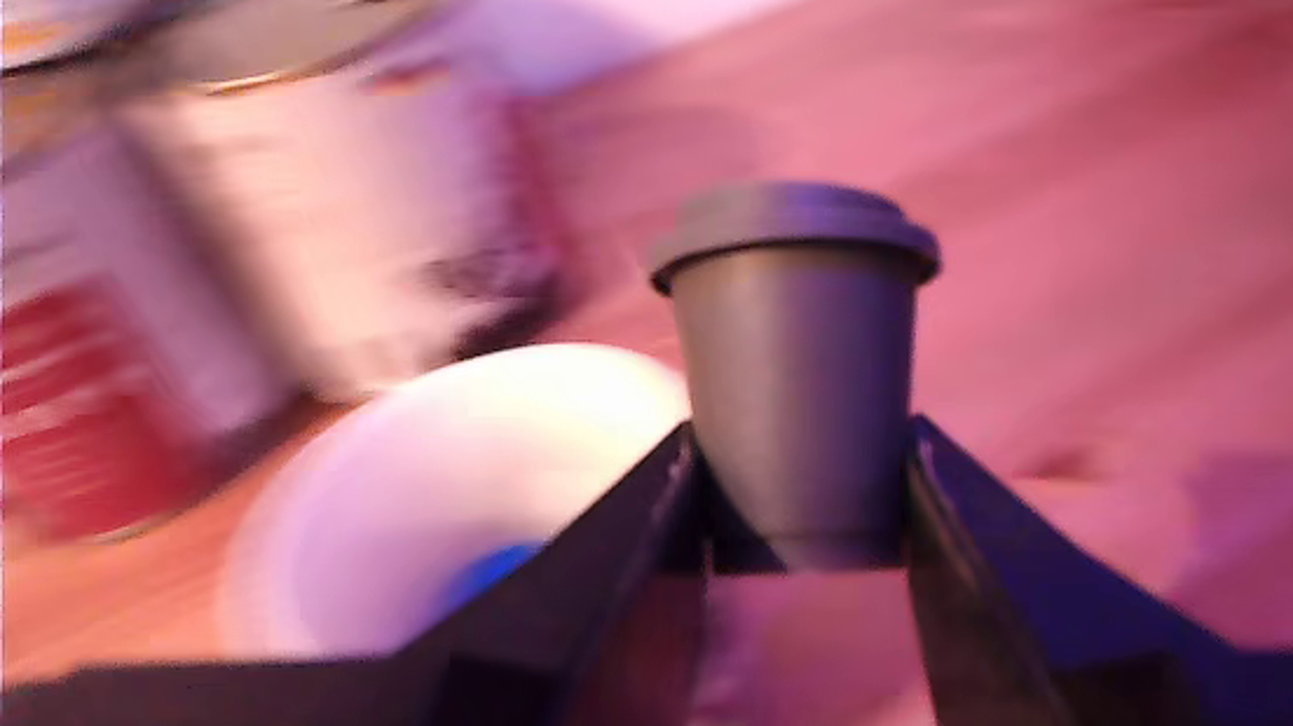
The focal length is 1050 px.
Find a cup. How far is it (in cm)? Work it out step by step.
Pixel: (788, 277)
Endpoints: (795, 183), (795, 567)
Size in pixels = 567 - 183 = 384 px
Real size ≈ 3.9 cm
Distance = focal length · real size / size in pixels = 1050 · 3.9 / 384 = 10.7 cm
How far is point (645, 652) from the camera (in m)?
0.090
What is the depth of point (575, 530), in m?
0.098
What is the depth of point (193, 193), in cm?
31.0
